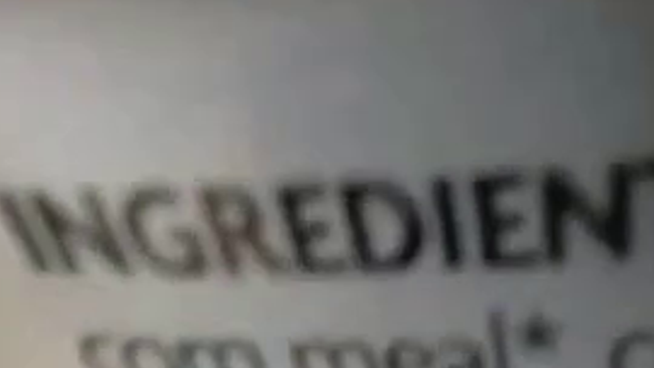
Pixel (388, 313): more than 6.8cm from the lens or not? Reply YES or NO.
NO

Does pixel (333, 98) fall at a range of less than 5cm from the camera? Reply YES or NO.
YES

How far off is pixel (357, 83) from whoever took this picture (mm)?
38mm

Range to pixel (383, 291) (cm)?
4cm

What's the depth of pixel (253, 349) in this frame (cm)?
4cm

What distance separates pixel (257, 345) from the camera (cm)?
4cm

